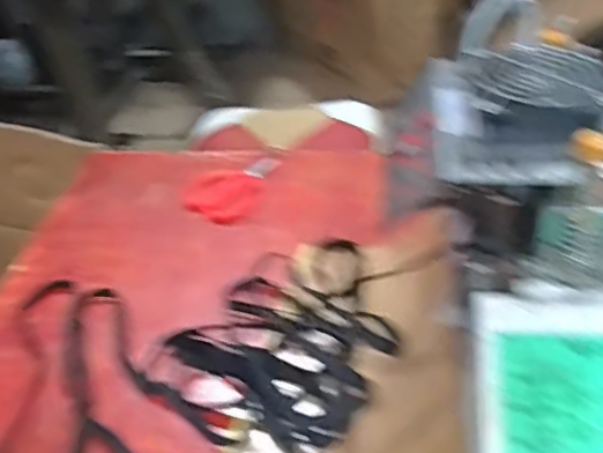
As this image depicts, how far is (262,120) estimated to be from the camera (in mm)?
1248

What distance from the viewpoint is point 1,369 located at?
645 millimetres

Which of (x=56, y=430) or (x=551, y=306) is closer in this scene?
(x=551, y=306)

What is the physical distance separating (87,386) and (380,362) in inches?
10.47

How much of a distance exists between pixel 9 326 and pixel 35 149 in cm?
43.6

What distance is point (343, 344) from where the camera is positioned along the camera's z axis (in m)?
0.623

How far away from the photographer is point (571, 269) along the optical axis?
0.429 metres

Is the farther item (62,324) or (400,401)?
(62,324)

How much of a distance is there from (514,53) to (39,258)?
0.583 metres

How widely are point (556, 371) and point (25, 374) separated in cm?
46.9

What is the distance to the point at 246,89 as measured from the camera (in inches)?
77.81

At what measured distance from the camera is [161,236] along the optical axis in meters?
0.786

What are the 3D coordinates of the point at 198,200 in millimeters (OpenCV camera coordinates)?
(-125, -32, 826)

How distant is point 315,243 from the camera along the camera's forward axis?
2.489 feet

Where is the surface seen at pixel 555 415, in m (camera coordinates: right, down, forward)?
(0.143, 0.106, 0.387)

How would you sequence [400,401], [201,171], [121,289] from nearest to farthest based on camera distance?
1. [400,401]
2. [121,289]
3. [201,171]

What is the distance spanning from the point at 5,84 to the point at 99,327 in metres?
1.586

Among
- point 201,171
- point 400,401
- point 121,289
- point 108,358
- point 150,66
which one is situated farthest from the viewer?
point 150,66

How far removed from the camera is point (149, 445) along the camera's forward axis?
574 millimetres

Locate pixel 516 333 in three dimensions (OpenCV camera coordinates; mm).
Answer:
(131, 65, 415)

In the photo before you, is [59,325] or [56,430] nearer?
[56,430]

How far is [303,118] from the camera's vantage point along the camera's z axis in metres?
1.235

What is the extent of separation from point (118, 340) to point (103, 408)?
0.085 meters
